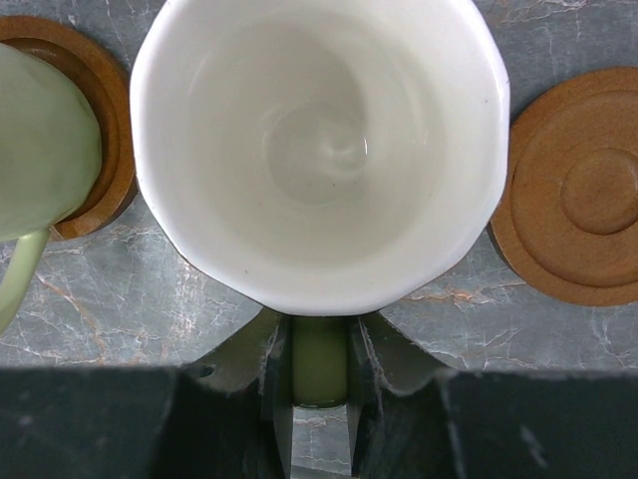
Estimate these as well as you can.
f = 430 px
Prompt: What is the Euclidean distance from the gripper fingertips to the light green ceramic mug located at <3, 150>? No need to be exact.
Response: about 12 centimetres

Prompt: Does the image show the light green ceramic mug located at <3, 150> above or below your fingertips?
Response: above

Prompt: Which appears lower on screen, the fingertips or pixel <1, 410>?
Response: pixel <1, 410>

